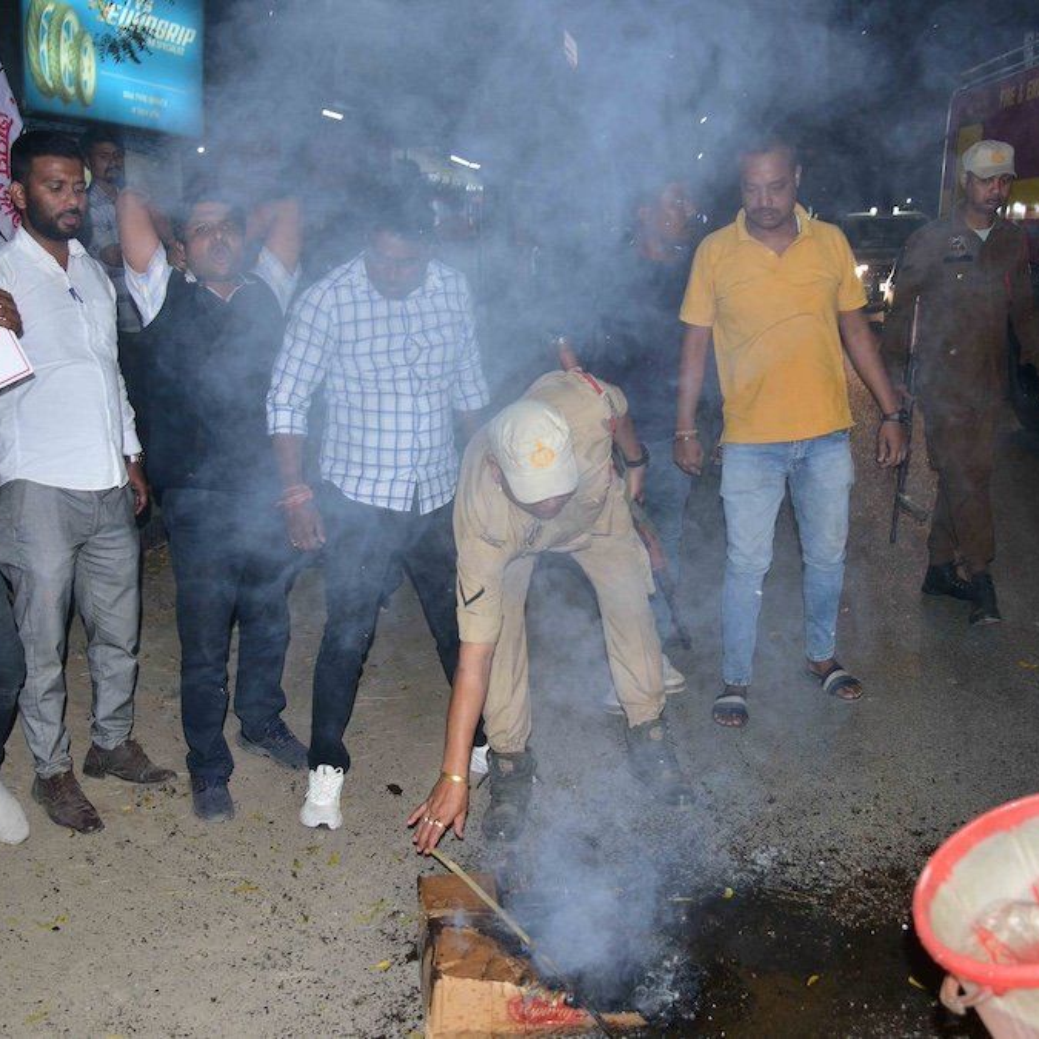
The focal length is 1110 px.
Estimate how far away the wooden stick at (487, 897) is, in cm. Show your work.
Endpoints: (434, 850), (534, 950)
Physical size ≈ 35.1 cm
Apparent size = sqrt((534 - 434)^2 + (950 - 850)^2) = 141 px
Depth = focal length * physical size / apparent size = 1110 * 35.1 / 141 = 276.3 cm
